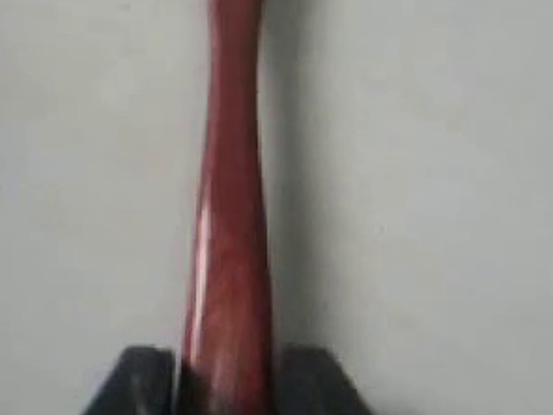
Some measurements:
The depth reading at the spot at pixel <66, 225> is 141 millimetres.
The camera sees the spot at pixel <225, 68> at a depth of 126 millimetres.
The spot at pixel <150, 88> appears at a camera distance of 149 millimetres.
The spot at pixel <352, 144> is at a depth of 150 millimetres.
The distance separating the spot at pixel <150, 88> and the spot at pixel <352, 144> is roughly 34 millimetres.
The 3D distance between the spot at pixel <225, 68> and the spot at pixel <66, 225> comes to 36 millimetres.
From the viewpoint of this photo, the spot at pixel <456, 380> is 140 millimetres away.
